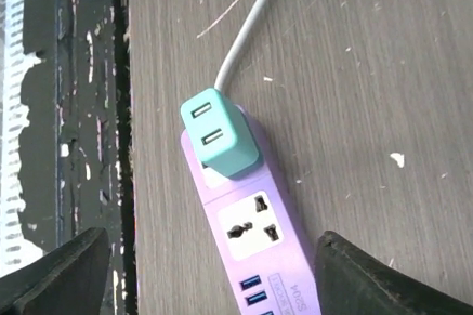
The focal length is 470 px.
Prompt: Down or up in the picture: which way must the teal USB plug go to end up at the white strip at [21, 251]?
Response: Down.

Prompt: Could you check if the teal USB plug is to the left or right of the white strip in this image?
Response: Right.

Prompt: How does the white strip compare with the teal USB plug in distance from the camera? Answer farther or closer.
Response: Farther.

